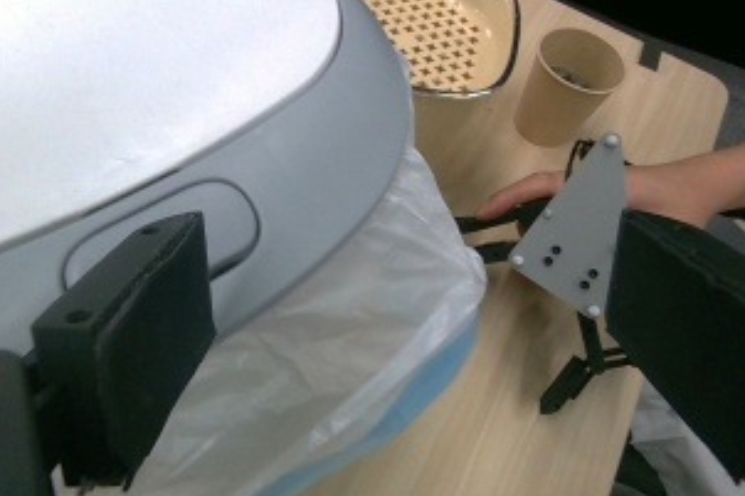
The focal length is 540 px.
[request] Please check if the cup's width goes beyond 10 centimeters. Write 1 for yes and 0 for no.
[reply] 0
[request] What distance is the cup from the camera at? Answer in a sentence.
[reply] I'd say 43.4 centimeters.
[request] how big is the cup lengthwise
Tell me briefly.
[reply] 10.1 centimeters or so.
